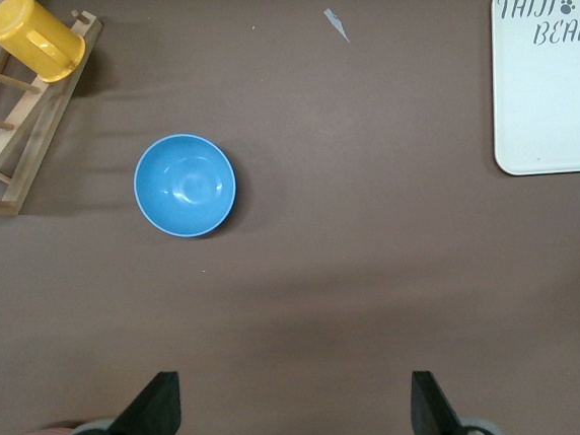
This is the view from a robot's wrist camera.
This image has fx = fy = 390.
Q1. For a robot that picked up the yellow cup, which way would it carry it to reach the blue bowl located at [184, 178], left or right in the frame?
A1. right

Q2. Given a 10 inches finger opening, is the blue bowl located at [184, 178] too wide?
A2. no

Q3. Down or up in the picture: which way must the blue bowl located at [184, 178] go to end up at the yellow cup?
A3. up

